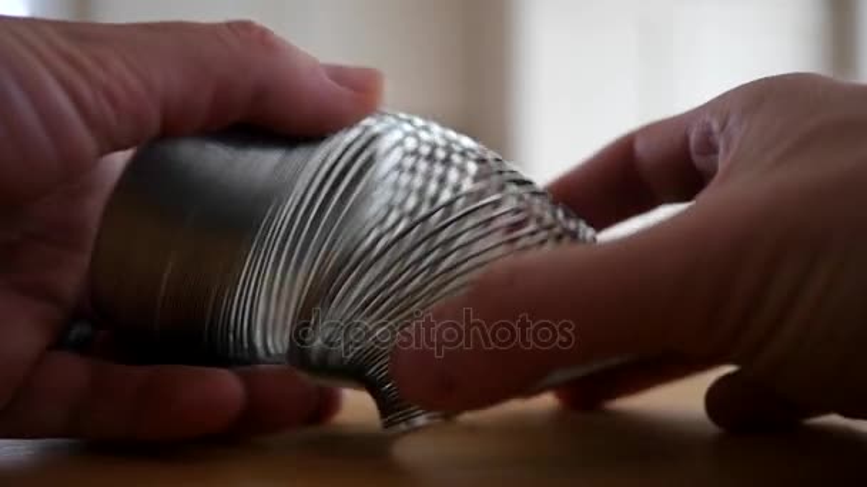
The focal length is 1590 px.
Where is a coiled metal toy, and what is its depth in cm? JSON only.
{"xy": [310, 245], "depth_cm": 38.4}
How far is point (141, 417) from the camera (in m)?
0.43
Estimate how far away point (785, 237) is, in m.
0.35
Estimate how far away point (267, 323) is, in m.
0.39
